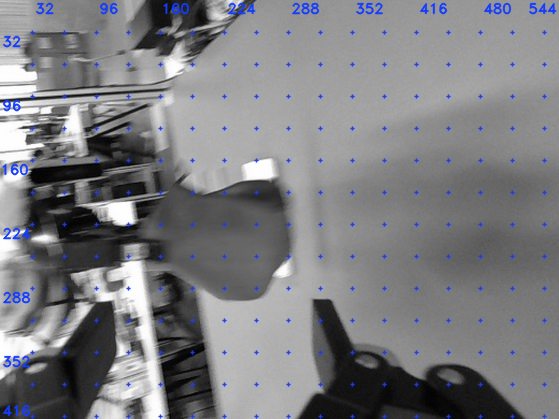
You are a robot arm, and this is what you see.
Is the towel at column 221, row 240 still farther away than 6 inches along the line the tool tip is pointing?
Yes

